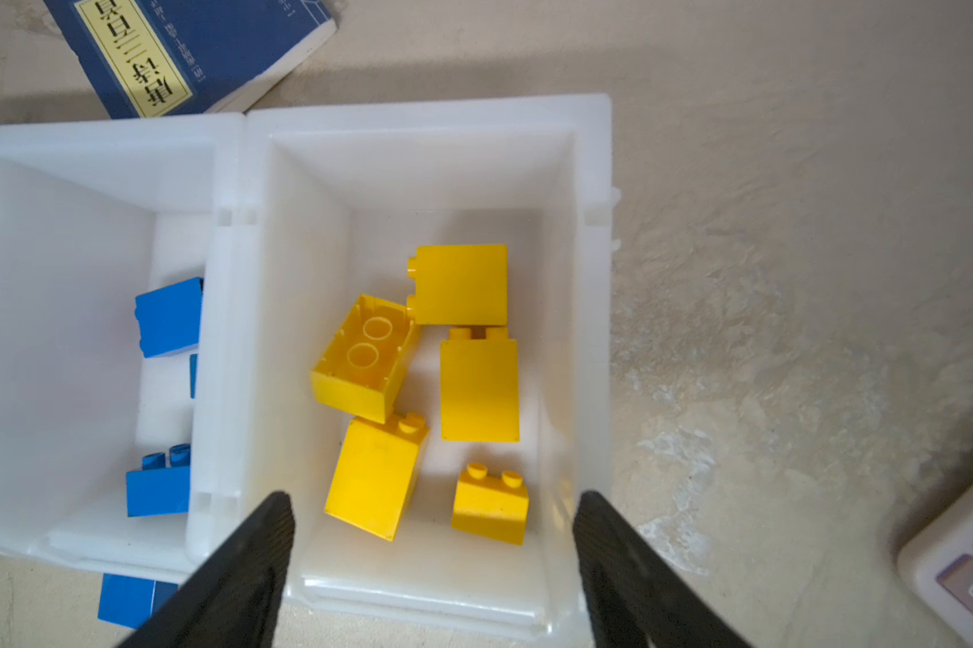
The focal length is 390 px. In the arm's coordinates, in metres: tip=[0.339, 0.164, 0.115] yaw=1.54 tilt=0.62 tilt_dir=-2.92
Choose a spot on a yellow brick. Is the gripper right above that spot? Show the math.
Yellow brick: at (492, 500)
Spot straight below the gripper: (460, 452)
Gap right in the picture ~ 0.012 m
Gap up in the picture ~ -0.023 m
Picture right, in the arm's axes = (cos(yaw), sin(yaw)) = (cos(1.54), sin(1.54)) = (0.031, 1.000)
Picture up, in the arm's axes = (-sin(yaw), cos(yaw)) = (-1.000, 0.031)
Move = gap right * picture right + gap up * picture up = 0.012 * (0.031, 1.000) + (-0.023) * (-1.000, 0.031) = (0.023, 0.011) m
Goal = tip + move = (0.339, 0.164) + (0.023, 0.011) = (0.362, 0.175) m
Length of the move = sqrt(0.023**2 + 0.011**2) = 0.025 m
Lined up (within 0.02 m)? 0.025 >= 0.02, so no
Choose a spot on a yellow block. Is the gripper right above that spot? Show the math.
Yellow block: at (373, 484)
Spot straight below the gripper: (460, 452)
Gap right in the picture ~ -0.037 m
Gap up in the picture ~ -0.013 m
Picture right, in the arm's axes = (cos(yaw), sin(yaw)) = (cos(1.54), sin(1.54)) = (0.031, 1.000)
Picture up, in the arm's axes = (-sin(yaw), cos(yaw)) = (-1.000, 0.031)
Move = gap right * picture right + gap up * picture up = -0.037 * (0.031, 1.000) + (-0.013) * (-1.000, 0.031) = (0.012, -0.037) m
Goal = tip + move = (0.339, 0.164) + (0.012, -0.037) = (0.351, 0.127) m
Length of the move = sqrt(0.012**2 + (-0.037)**2) = 0.039 m
Lined up (within 0.02 m)? 0.039 >= 0.02, so no
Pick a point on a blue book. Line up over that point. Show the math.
Blue book: at (185, 37)
Spot straight below the gripper: (460, 452)
Gap right in the picture ~ -0.155 m
Gap up in the picture ~ 0.205 m
Picture right, in the arm's axes = (cos(yaw), sin(yaw)) = (cos(1.54), sin(1.54)) = (0.031, 1.000)
Picture up, in the arm's axes = (-sin(yaw), cos(yaw)) = (-1.000, 0.031)
Move = gap right * picture right + gap up * picture up = -0.155 * (0.031, 1.000) + 0.205 * (-1.000, 0.031) = (-0.210, -0.149) m
Goal = tip + move = (0.339, 0.164) + (-0.210, -0.149) = (0.129, 0.015) m
Length of the move = sqrt((-0.210)**2 + (-0.149)**2) = 0.257 m
Lined up to begin with (within 0.02 m)? 0.257 >= 0.02, so no
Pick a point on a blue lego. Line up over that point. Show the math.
Blue lego: at (166, 309)
Spot straight below the gripper: (460, 452)
Gap right in the picture ~ -0.154 m
Gap up in the picture ~ 0.059 m
Picture right, in the arm's axes = (cos(yaw), sin(yaw)) = (cos(1.54), sin(1.54)) = (0.031, 1.000)
Picture up, in the arm's axes = (-sin(yaw), cos(yaw)) = (-1.000, 0.031)
Move = gap right * picture right + gap up * picture up = -0.154 * (0.031, 1.000) + 0.059 * (-1.000, 0.031) = (-0.064, -0.152) m
Goal = tip + move = (0.339, 0.164) + (-0.064, -0.152) = (0.275, 0.012) m
Length of the move = sqrt((-0.064)**2 + (-0.152)**2) = 0.165 m
Lined up to begin with (within 0.02 m)? 0.165 >= 0.02, so no
